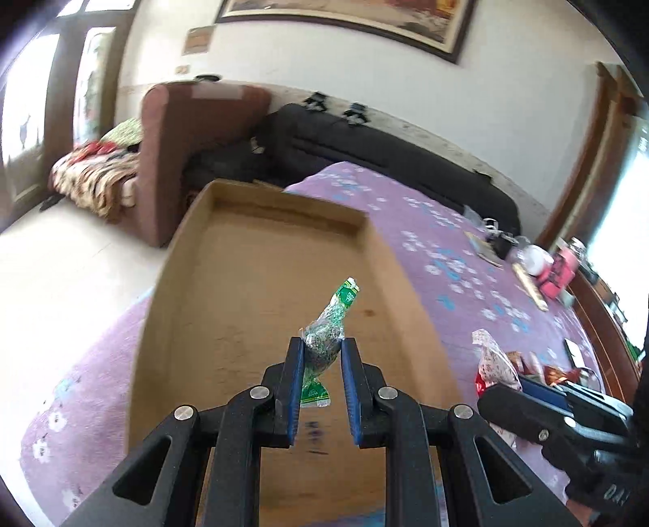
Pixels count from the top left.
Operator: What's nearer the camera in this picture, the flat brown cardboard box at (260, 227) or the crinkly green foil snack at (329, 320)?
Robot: The crinkly green foil snack
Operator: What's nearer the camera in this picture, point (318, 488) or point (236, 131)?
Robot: Point (318, 488)
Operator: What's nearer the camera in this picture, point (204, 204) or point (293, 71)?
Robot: Point (204, 204)
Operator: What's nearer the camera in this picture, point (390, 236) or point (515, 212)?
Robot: Point (390, 236)
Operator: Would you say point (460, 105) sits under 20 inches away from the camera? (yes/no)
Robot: No
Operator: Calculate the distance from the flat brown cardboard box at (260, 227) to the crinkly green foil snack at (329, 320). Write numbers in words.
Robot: Seven inches
